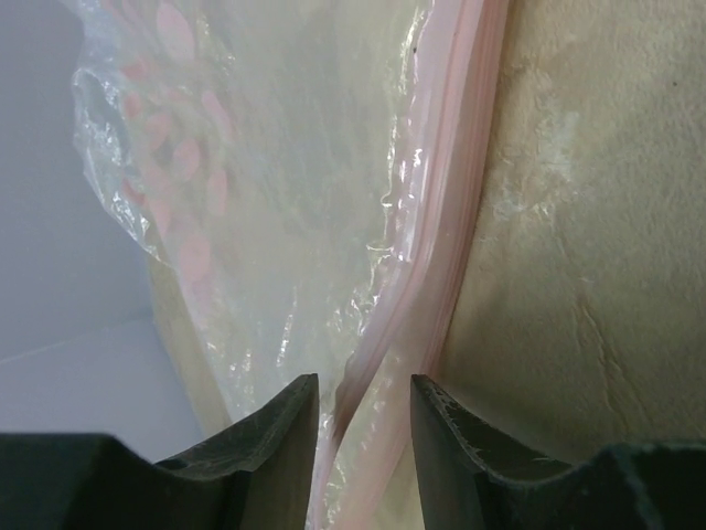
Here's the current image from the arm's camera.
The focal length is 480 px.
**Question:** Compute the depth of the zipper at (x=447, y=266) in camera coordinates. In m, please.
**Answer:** The zipper at (x=447, y=266) sits about 0.128 m away.

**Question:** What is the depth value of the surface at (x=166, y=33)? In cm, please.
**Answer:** Estimated at 26.9 cm.

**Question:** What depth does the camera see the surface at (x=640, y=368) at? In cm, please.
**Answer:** That's 9.3 cm.

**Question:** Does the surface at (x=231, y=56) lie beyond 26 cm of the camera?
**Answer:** nope

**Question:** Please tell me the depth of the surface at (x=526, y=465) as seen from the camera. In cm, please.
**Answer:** The camera is 7.6 cm from the surface at (x=526, y=465).

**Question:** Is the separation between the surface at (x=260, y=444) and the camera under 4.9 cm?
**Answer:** nope

